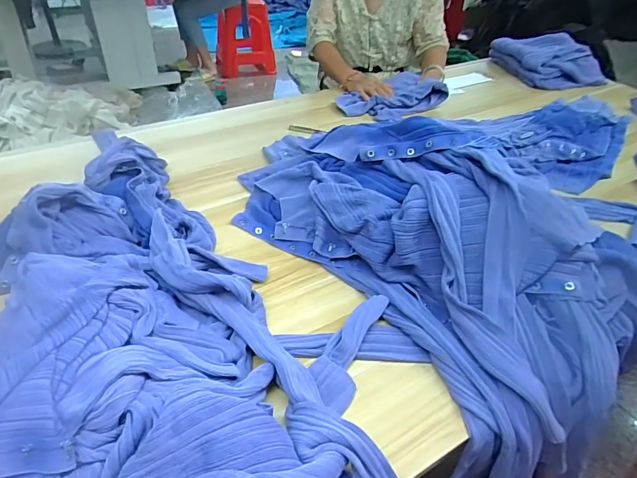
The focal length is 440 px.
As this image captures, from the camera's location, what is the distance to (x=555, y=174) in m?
1.03

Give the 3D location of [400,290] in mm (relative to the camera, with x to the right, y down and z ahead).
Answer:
(123, 77, 667)

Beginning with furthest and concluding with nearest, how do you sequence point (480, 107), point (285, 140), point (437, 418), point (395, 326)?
point (480, 107) > point (285, 140) > point (395, 326) > point (437, 418)

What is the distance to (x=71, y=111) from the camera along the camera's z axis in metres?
2.14

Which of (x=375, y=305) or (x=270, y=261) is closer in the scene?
(x=375, y=305)

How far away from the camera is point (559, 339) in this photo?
0.57 m

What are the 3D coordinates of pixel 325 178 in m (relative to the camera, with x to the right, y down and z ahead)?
(0.012, -0.108, 0.795)

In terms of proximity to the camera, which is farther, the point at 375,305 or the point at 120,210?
the point at 120,210

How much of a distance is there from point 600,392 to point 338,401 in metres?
0.32

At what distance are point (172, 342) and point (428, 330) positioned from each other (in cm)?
33.2

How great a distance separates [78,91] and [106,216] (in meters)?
1.96

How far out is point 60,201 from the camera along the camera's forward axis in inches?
27.27

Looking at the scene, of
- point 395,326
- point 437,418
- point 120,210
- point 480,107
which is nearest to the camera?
point 437,418

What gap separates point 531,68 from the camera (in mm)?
1462

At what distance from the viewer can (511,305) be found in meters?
0.58

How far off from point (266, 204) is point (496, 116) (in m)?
0.72

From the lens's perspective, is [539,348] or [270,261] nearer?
[539,348]

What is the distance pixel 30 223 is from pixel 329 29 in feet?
3.62

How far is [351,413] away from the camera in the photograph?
540 millimetres

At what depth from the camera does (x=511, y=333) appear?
1.865 ft

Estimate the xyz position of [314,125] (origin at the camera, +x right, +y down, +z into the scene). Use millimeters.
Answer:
(-10, -298, 1165)

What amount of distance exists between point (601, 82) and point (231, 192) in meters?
1.33

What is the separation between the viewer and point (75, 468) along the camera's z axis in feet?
1.43
